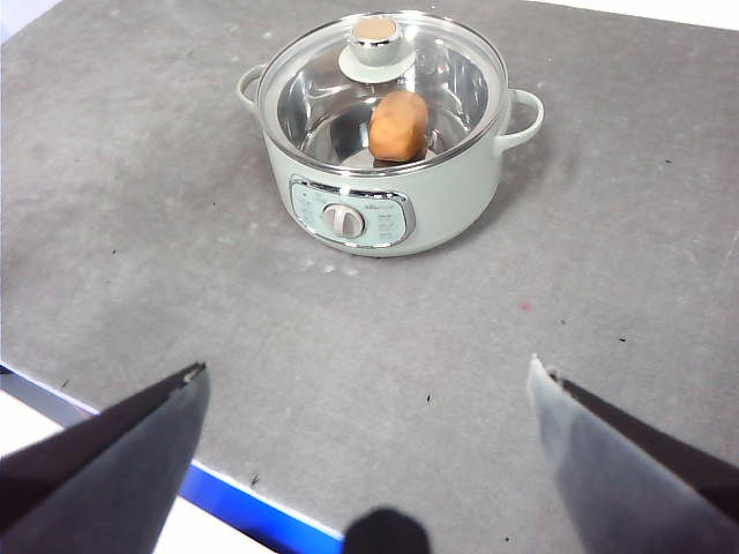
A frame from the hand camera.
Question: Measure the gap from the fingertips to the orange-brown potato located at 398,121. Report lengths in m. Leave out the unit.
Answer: 0.426

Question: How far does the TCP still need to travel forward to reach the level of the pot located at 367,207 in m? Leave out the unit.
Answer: 0.330

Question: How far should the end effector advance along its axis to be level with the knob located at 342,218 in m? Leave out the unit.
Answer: 0.335

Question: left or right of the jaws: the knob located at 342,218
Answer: left

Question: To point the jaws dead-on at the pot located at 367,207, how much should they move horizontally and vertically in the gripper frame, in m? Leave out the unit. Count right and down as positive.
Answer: (-0.009, 0.036)

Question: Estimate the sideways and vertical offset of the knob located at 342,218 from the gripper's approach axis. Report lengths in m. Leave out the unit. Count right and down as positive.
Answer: (-0.032, 0.048)

